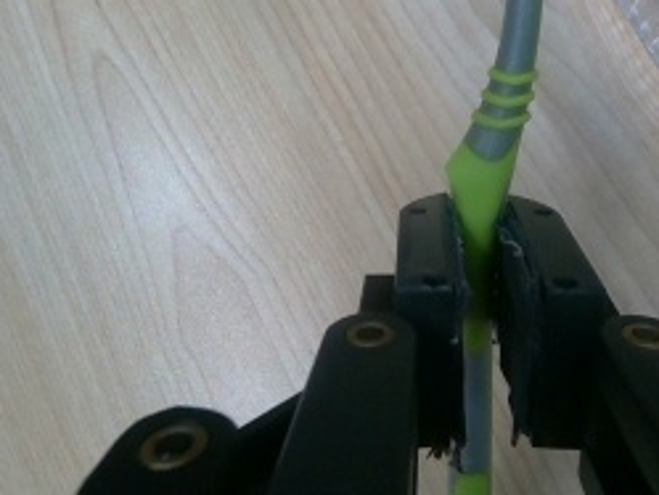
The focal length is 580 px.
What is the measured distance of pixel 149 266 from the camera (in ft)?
0.575

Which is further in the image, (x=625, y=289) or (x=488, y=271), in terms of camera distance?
(x=625, y=289)

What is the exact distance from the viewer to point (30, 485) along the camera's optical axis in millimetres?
174

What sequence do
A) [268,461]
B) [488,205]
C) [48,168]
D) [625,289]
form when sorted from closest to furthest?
[268,461]
[488,205]
[625,289]
[48,168]

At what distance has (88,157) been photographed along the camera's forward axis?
0.181 meters

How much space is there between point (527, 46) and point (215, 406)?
0.428 feet

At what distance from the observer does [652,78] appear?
16.0cm

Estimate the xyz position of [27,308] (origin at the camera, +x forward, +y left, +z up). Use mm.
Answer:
(179, 85, -17)

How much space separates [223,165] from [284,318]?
0.049 meters

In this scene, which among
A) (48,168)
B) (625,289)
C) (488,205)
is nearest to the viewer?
(488,205)

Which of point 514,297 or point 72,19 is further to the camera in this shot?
point 72,19

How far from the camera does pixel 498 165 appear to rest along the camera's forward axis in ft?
0.287

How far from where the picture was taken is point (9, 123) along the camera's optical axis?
186 millimetres

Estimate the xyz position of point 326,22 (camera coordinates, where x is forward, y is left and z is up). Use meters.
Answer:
(0.175, 0.001, 0.069)

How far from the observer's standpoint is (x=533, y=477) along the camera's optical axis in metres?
0.154

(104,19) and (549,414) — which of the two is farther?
(104,19)

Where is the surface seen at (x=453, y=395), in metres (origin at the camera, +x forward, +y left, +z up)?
(0.081, -0.018, -0.021)

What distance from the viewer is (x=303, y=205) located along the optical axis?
171 mm

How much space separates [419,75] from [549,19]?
0.144 ft

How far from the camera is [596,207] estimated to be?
0.158 metres

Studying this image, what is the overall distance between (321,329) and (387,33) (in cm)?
9.1

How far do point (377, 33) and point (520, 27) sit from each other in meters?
0.102

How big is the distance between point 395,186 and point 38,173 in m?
0.105
